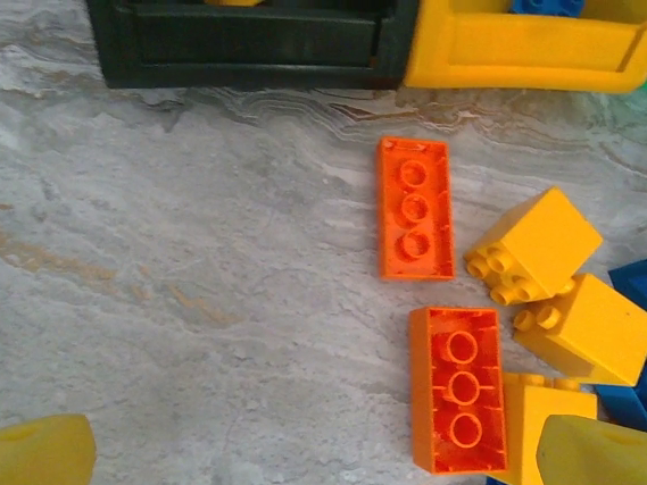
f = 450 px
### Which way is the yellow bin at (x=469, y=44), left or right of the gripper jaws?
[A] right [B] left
[A]

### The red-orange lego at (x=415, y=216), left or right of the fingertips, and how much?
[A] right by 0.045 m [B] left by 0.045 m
[A]

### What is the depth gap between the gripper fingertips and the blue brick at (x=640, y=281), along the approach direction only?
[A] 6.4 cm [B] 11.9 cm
[B]

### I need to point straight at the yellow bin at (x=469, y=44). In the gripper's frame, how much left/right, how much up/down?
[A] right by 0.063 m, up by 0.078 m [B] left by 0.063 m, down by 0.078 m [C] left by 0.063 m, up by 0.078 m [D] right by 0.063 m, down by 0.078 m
[A]

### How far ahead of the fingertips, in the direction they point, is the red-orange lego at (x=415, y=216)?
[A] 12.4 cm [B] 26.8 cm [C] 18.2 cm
[A]

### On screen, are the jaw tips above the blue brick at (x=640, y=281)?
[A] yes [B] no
[B]

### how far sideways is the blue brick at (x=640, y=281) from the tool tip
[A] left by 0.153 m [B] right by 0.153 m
[B]

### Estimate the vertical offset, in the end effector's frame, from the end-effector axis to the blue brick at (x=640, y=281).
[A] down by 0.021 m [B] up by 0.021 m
[A]

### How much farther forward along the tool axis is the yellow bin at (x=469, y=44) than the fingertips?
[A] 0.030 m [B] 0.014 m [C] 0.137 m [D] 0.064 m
[C]

